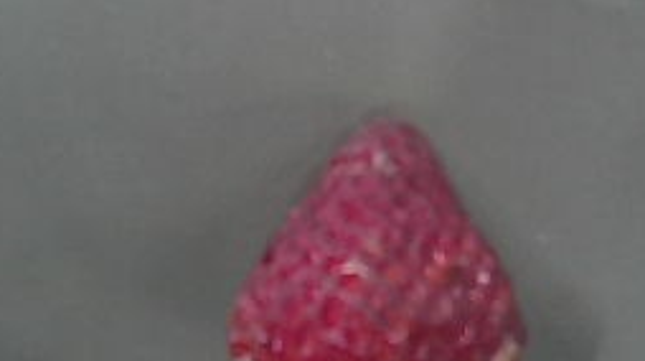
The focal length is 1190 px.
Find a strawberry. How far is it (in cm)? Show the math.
Pixel: (377, 336)
Edge pixels: (264, 255), (519, 351)
Size in pixels = sqrt((519 - 264)^2 + (351 - 255)^2) = 272 px
Actual size: about 2.9 cm
Depth = focal length * actual size / size in pixels = 1190 * 2.9 / 272 = 12.7 cm
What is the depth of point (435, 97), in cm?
13.7
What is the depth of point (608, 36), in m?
0.135
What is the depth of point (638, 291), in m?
0.150
